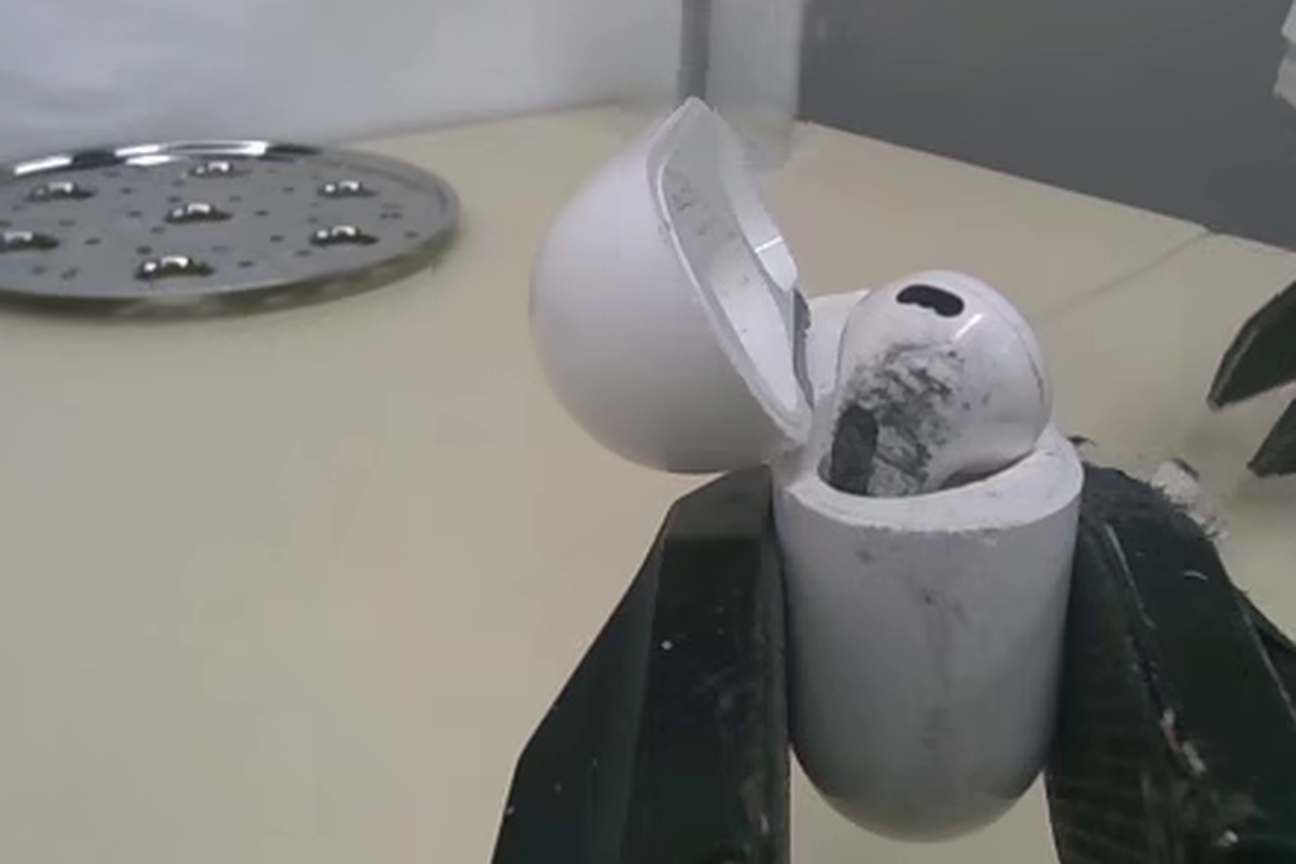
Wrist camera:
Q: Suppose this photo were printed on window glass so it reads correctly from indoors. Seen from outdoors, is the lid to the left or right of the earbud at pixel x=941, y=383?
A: Right
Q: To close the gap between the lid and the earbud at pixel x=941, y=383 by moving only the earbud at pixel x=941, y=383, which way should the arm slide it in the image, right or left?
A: Left
